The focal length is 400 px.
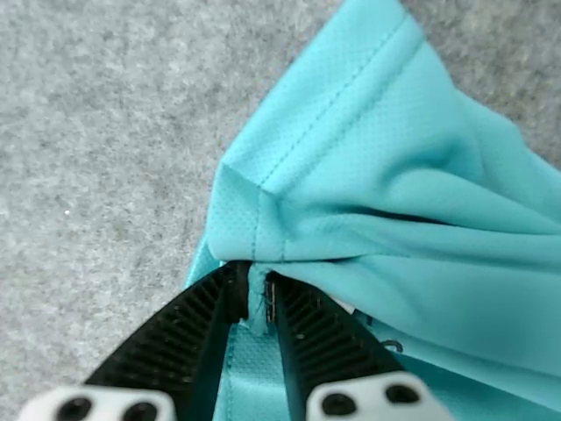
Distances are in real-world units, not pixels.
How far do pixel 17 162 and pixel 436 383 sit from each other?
0.474ft

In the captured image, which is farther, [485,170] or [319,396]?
[485,170]

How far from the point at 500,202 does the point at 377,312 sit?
0.144ft

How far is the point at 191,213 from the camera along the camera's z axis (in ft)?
0.402

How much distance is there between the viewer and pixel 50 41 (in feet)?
0.389

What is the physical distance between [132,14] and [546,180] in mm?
123

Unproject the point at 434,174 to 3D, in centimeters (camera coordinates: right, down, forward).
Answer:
(4.4, -0.8, 10.6)

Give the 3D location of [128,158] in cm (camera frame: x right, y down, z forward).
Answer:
(-4.3, -1.4, 12.2)

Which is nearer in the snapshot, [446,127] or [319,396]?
[319,396]

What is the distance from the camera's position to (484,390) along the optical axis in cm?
11.8

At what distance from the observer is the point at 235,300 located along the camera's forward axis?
0.115 meters

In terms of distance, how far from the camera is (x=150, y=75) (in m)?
0.117

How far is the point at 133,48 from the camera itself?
0.383 ft

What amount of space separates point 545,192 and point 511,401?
6.2 centimetres

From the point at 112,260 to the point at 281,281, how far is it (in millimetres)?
55

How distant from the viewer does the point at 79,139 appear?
0.122 meters

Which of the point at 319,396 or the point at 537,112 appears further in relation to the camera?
the point at 537,112

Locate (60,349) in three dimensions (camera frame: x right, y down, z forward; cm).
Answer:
(-7.1, 4.9, 13.6)

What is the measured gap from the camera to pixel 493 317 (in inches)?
4.40

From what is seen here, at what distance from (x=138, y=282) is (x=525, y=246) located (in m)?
0.113

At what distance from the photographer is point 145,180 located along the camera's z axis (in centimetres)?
12.2
